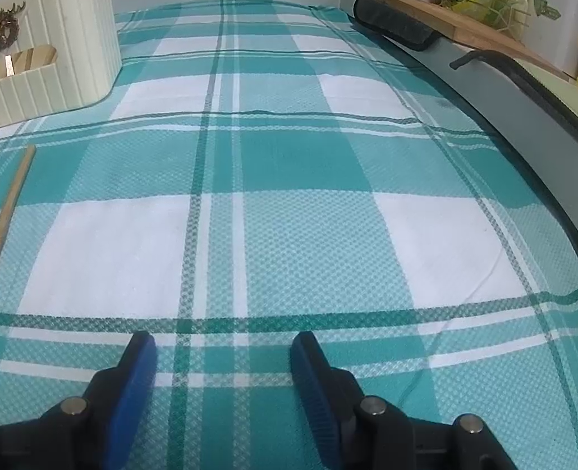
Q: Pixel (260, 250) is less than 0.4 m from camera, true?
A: yes
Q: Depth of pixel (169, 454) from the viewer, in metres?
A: 0.090
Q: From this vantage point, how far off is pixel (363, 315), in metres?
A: 0.135
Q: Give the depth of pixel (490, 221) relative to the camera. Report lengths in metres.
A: 0.188
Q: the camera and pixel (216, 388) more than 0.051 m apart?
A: yes
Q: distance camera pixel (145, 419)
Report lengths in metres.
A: 0.096
